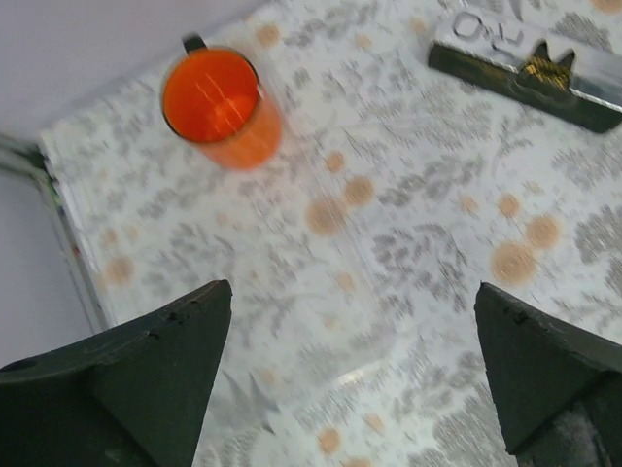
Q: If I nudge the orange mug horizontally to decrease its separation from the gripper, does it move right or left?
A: right
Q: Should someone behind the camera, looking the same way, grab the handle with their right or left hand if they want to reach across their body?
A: right
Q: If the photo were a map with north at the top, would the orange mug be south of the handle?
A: yes
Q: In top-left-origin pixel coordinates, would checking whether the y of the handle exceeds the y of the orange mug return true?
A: no
